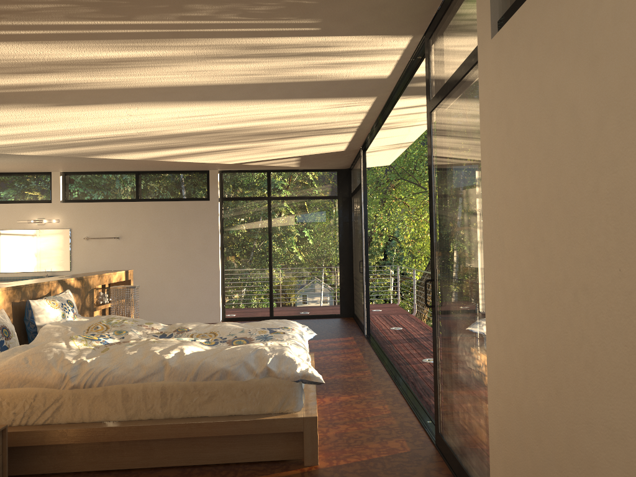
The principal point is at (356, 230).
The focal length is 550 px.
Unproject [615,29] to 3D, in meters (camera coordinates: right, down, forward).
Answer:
(0.59, -0.46, 1.25)

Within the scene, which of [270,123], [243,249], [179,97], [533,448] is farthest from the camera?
[243,249]

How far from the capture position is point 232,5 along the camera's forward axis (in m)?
2.49

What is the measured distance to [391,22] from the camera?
9.98 ft

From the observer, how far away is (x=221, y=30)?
9.02 ft

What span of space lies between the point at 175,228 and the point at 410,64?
239 inches

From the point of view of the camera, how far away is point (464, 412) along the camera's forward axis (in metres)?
2.66

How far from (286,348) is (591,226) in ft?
7.58

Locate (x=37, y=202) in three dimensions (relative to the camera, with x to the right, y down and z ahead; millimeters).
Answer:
(-5076, -438, 8740)

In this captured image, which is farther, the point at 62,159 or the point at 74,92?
the point at 62,159

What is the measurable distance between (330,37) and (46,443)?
2.68m

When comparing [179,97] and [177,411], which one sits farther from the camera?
[179,97]

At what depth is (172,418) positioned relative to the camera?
9.99 feet

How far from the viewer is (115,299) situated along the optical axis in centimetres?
535

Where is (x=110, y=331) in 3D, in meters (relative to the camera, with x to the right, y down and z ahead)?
(-1.74, 0.71, 3.87)

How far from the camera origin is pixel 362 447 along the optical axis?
10.8ft

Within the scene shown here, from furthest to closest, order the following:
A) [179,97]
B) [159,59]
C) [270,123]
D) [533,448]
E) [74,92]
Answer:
1. [270,123]
2. [179,97]
3. [74,92]
4. [159,59]
5. [533,448]

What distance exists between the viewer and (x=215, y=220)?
29.2 feet

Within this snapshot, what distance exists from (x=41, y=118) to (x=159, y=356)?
5.93 feet

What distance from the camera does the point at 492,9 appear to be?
82.1 inches

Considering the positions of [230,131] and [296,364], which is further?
[230,131]

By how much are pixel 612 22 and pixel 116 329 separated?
3709 mm

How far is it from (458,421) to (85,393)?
2017 millimetres
